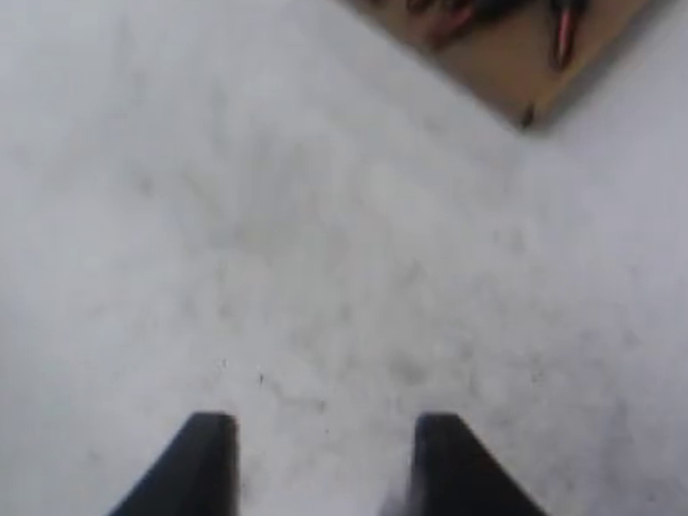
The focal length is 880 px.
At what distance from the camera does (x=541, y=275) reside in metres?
0.47

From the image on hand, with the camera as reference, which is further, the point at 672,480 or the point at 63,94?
the point at 63,94

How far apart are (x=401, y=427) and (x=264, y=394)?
0.243 feet

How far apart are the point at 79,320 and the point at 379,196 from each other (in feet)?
0.58

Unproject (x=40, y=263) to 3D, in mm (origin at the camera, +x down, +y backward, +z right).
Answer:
(3, -491, -170)

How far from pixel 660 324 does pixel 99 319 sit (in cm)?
29.8

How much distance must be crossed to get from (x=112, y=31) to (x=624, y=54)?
11.51 inches

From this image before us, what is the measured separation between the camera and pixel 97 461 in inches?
18.52

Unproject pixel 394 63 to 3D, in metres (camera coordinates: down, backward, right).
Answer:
(-0.110, -0.496, 0.029)

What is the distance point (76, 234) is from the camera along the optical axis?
49.2 centimetres

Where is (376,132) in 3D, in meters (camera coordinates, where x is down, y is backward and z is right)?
(-0.070, -0.489, 0.018)

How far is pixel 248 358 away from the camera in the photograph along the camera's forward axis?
1.553ft

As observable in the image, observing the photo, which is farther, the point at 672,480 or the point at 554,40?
the point at 554,40

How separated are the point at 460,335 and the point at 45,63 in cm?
28.6

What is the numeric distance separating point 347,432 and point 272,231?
116 mm

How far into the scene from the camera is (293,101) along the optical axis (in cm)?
49.6

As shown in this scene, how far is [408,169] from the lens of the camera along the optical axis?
484 millimetres

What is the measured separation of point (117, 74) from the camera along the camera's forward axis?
50.7 centimetres

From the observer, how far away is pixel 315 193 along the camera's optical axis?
1.595ft

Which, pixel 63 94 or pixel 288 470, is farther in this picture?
pixel 63 94

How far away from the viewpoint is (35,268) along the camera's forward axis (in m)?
0.49
